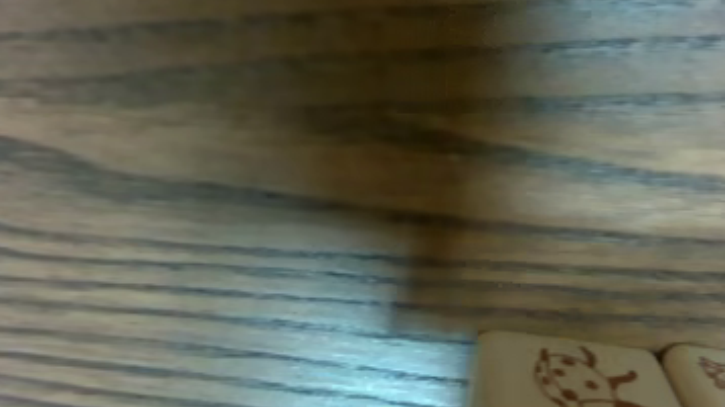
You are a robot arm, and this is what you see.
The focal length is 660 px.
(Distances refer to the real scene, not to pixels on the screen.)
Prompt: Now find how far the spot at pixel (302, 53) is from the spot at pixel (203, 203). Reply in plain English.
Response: Approximately 30mm.

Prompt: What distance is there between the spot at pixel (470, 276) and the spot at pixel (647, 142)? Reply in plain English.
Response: Around 34mm.

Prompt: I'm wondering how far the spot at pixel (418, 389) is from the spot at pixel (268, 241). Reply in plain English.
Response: Approximately 37mm.

